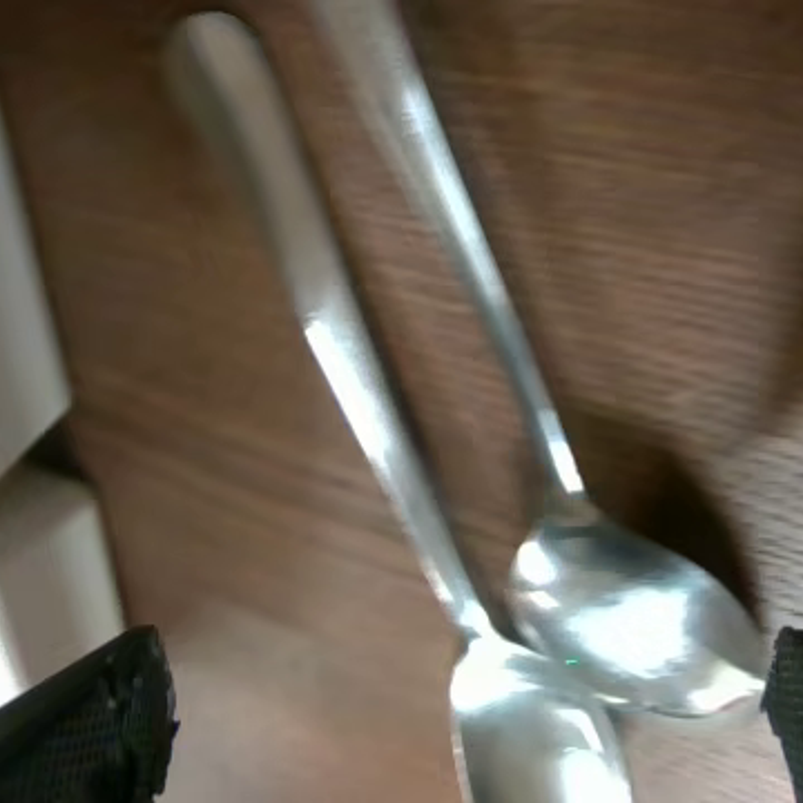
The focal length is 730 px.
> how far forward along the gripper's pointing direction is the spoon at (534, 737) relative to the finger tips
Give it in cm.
About 4.7 centimeters.
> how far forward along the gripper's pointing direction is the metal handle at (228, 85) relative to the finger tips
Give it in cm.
About 6.0 centimeters.
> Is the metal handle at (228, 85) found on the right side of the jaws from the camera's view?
No.
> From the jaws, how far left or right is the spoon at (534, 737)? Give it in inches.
Close to 0.6 inches to the right.
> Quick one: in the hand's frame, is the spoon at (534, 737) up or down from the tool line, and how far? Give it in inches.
The TCP, moving up or down in the gripper's own frame to center on the spoon at (534, 737), needs to go 2.7 inches down.
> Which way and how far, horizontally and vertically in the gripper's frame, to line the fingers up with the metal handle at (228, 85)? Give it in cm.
The gripper should go 4.0 centimeters to the left and 6.9 centimeters up.
